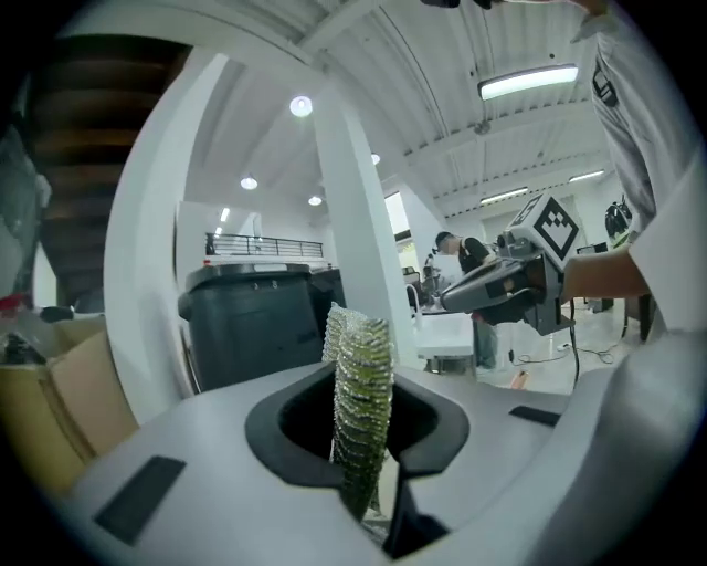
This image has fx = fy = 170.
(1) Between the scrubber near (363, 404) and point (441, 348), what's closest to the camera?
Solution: The scrubber near (363, 404).
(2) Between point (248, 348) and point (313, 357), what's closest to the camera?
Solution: Point (248, 348).
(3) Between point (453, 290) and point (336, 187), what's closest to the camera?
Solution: Point (453, 290).
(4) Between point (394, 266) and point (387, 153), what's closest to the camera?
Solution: Point (394, 266).
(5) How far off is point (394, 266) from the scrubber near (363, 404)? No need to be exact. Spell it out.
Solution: Seventy-eight centimetres.
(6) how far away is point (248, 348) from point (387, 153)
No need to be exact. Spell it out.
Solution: Two hundred thirty-seven centimetres.
